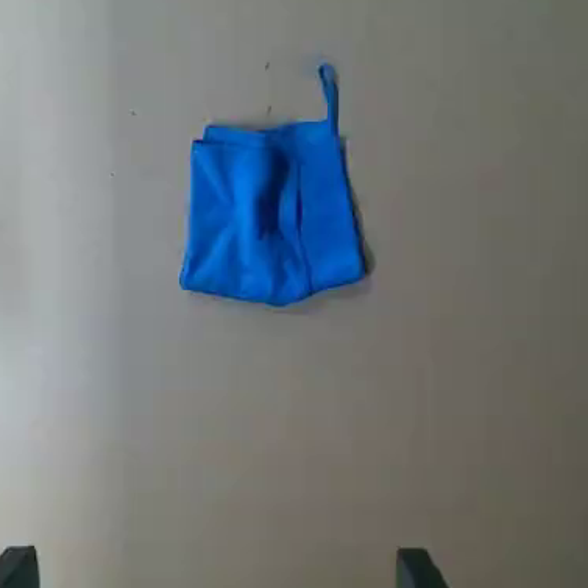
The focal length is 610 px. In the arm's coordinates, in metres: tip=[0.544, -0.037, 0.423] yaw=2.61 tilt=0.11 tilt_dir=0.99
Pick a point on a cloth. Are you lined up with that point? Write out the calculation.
Cloth: pixel (272, 231)
Where the gripper would land: (249, 301)
Gap right in the image ~ 0.021 m
Gap up in the image ~ 0.062 m
Image right, in the arm's axes = (cos(yaw), sin(yaw)) = (cos(2.61), sin(2.61)) = (-0.862, 0.507)
Image up, in the arm's axes = (-sin(yaw), cos(yaw)) = (-0.507, -0.862)
Move = gap right * image right + gap up * image up = 0.021 * (-0.862, 0.507) + 0.062 * (-0.507, -0.862) = (-0.050, -0.043) m
New position = tip + move = (0.544, -0.037) + (-0.050, -0.043) = (0.494, -0.080) m
Length of the move = sqrt((-0.050)**2 + (-0.043)**2) = 0.066 m
Lined up (within 0.02 m)? 0.066 >= 0.02, so no
